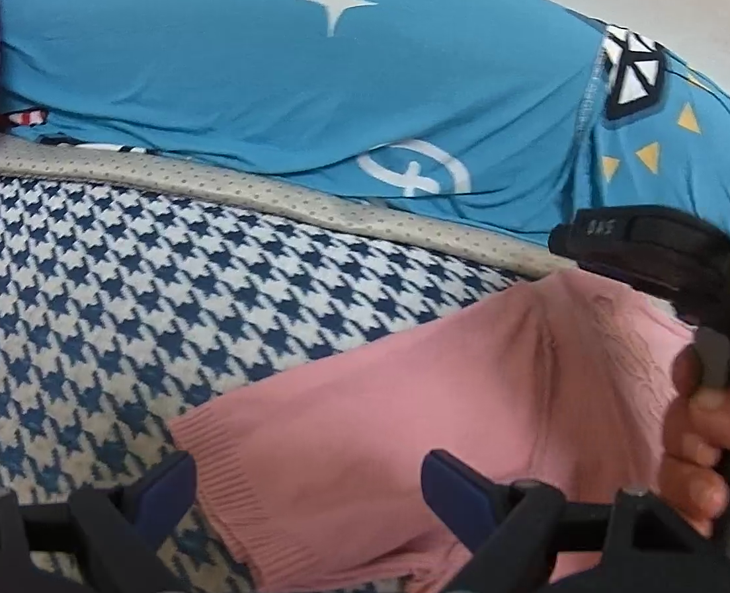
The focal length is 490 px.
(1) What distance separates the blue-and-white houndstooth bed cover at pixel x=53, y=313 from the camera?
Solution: 22.2 cm
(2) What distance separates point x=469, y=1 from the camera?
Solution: 27.1 cm
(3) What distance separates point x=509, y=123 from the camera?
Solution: 29.3 cm
